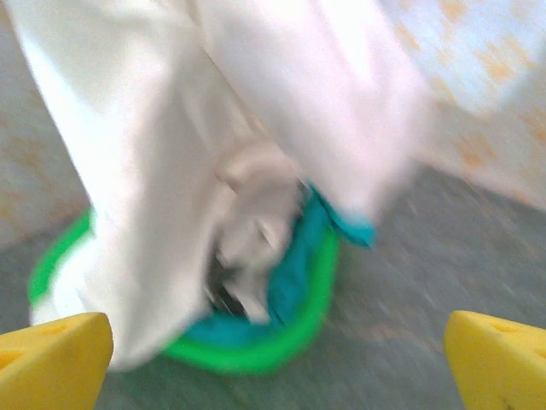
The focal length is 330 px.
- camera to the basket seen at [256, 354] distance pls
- approx. 0.217 m
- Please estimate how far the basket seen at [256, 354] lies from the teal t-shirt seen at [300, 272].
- approx. 0.074 m
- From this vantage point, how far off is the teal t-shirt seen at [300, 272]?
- approx. 0.267 m
